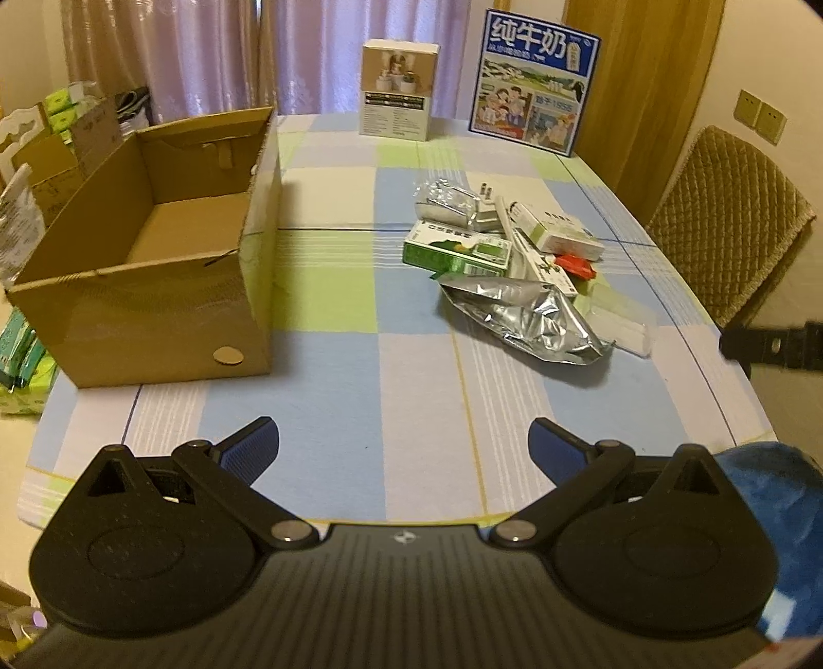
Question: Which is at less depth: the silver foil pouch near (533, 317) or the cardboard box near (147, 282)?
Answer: the cardboard box

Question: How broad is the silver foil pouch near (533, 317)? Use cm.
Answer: 7 centimeters

